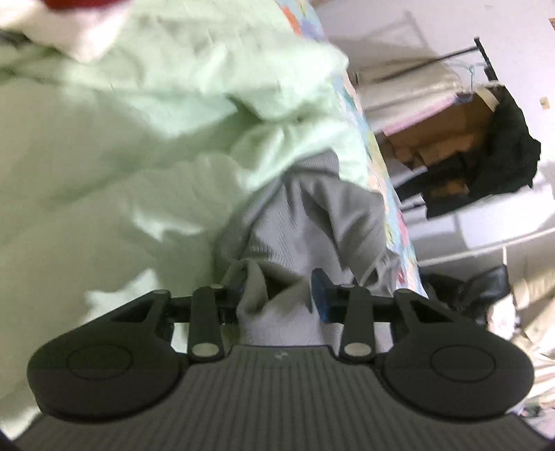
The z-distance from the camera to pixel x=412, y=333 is 6.6 cm.
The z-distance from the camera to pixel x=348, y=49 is 111.7 cm.
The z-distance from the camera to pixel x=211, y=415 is 4.3 cm.
